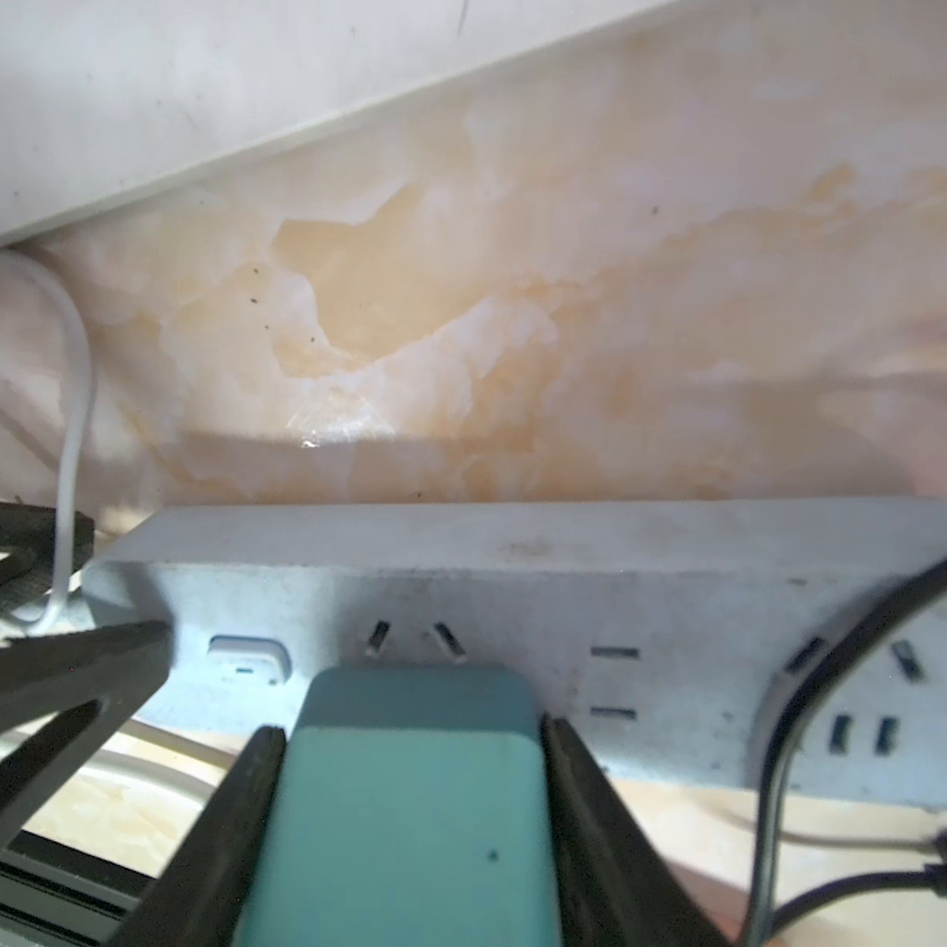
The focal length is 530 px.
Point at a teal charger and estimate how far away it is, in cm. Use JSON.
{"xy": [402, 804], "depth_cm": 7.6}
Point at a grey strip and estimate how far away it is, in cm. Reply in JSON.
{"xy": [564, 575], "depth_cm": 9.2}
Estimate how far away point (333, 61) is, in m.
0.084
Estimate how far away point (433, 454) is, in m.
0.120
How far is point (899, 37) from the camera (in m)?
0.081
